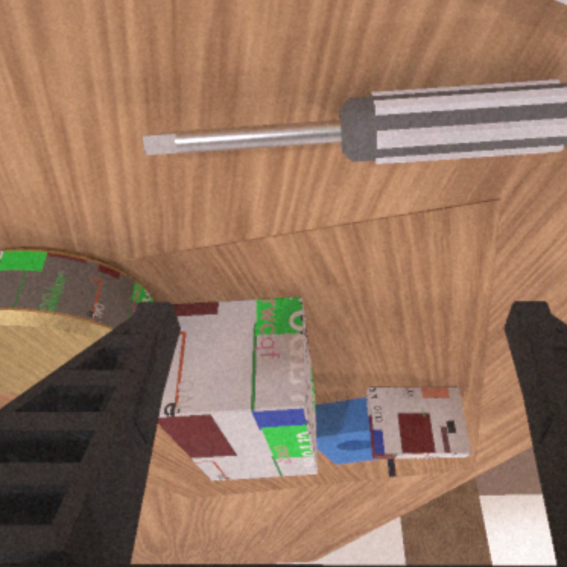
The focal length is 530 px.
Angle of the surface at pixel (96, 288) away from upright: 0 degrees
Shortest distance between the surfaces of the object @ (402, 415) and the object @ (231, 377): 4 centimeters
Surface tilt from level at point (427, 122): 53 degrees
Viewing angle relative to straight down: 59 degrees
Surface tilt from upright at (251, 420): 90 degrees
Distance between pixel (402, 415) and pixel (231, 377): 16 centimeters
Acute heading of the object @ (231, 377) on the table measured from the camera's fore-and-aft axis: 5 degrees
